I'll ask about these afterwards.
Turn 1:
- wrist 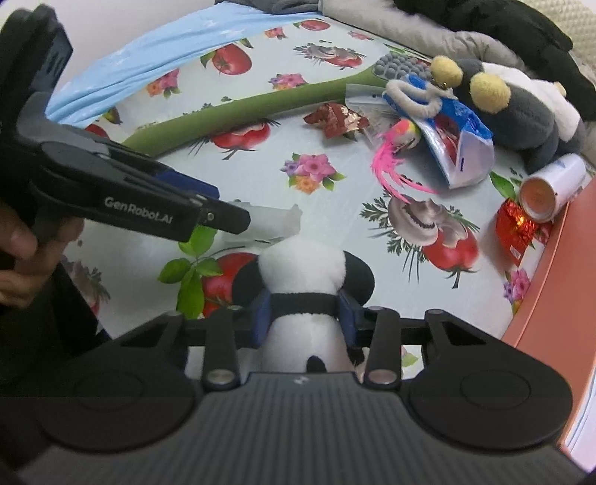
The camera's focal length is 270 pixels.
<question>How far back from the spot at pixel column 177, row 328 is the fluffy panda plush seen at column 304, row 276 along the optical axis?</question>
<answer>6.8 centimeters</answer>
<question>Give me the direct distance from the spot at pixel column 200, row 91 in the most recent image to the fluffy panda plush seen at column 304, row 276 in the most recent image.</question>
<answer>32.0 centimeters</answer>
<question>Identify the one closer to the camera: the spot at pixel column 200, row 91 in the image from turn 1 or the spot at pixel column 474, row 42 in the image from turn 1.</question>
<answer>The spot at pixel column 200, row 91 in the image from turn 1</answer>
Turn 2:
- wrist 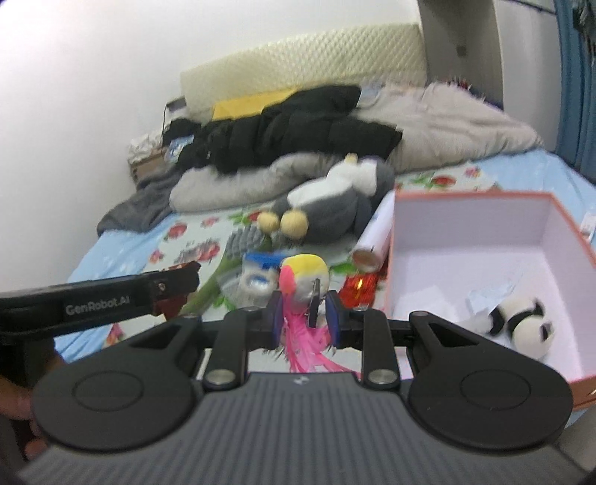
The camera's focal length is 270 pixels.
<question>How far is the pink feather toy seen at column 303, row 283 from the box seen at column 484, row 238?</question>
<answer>44.0 centimeters</answer>
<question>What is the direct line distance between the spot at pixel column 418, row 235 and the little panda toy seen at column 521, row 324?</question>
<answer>25.4 centimeters</answer>
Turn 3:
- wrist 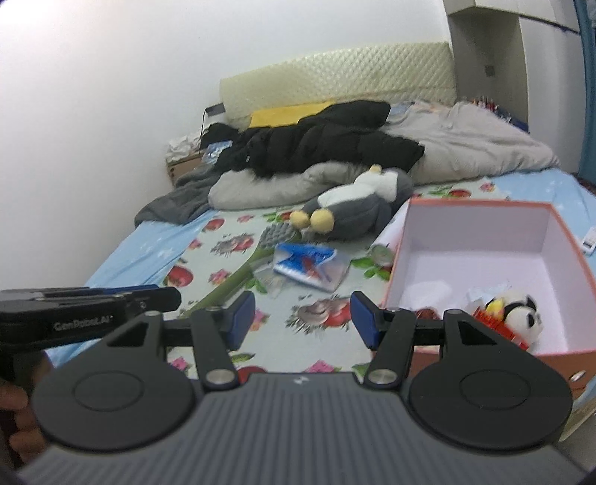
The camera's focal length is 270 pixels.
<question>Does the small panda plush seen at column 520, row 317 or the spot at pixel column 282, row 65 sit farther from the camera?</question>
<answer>The spot at pixel column 282, row 65</answer>
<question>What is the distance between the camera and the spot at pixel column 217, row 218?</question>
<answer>87.9 centimeters</answer>
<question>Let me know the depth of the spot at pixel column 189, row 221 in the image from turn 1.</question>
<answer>13.2 centimeters</answer>
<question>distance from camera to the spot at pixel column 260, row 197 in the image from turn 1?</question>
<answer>25.2 centimeters</answer>
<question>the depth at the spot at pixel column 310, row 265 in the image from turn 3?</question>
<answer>55.4 centimeters</answer>
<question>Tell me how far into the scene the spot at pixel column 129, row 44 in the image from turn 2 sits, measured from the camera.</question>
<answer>145.8 centimeters</answer>
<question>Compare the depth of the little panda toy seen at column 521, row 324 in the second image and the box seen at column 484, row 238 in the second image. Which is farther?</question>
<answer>The box</answer>
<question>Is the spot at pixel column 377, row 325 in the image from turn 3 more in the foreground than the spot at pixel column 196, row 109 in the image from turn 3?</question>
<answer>Yes</answer>
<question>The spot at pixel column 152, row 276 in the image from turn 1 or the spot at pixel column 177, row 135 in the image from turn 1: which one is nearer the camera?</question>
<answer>The spot at pixel column 152, row 276 in the image from turn 1</answer>
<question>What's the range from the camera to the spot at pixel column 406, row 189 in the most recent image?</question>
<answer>64.6 centimeters</answer>
